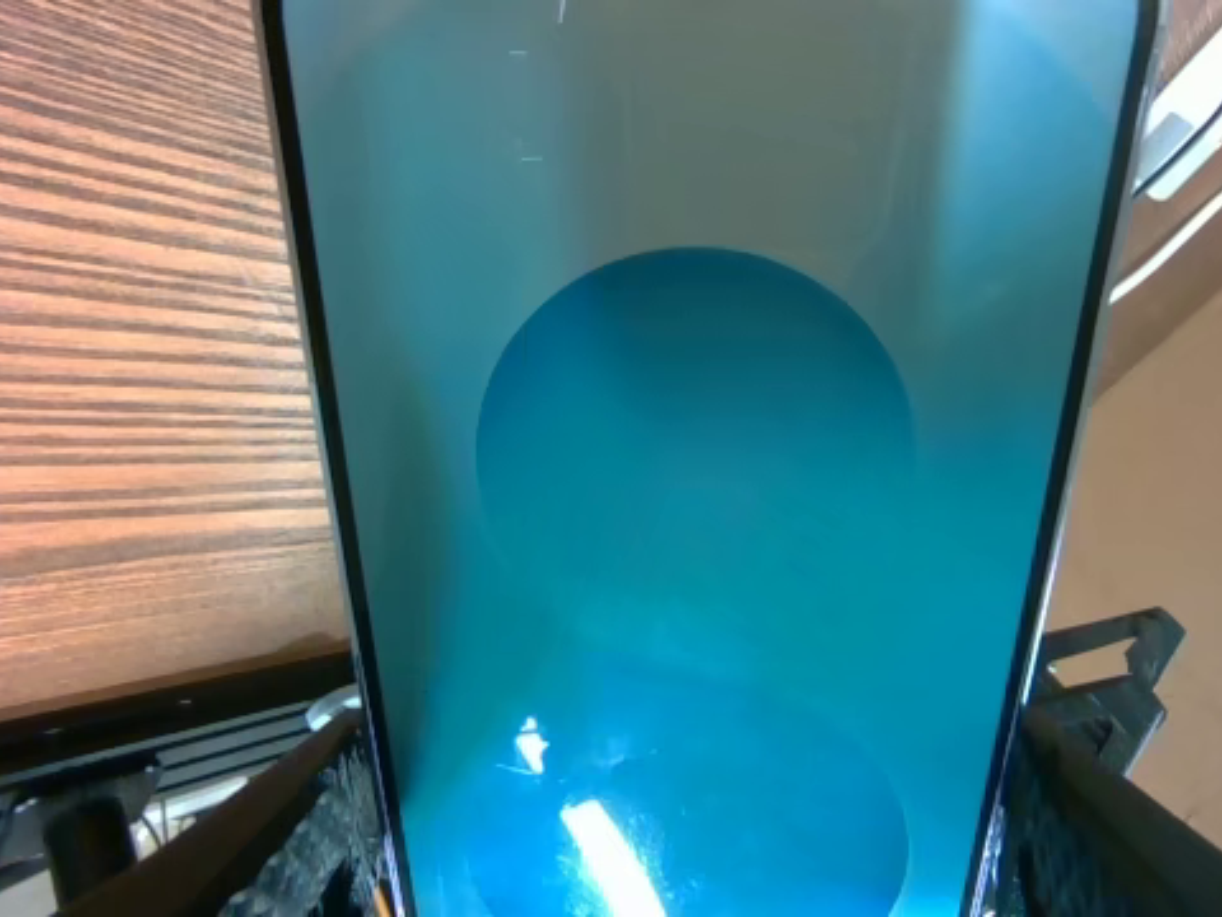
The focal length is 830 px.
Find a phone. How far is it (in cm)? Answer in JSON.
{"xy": [703, 233], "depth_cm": 6.9}
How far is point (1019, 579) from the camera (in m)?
0.081
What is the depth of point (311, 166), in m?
0.067
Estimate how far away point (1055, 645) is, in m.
0.362
